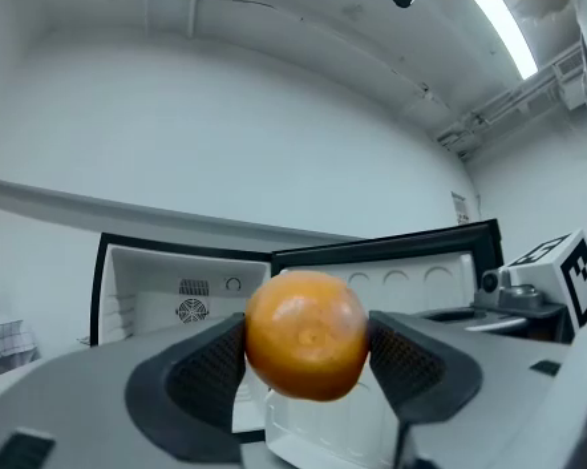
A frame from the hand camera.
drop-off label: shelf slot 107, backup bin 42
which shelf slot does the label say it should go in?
it should go in shelf slot 107.
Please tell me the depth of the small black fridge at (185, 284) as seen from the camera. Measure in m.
Roughly 0.591 meters from the viewpoint.
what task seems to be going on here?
putting fruit in a mini fridge
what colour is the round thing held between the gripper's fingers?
orange
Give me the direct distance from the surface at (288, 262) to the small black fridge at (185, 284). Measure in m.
It comes to 0.388 meters.
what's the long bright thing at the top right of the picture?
a ceiling light
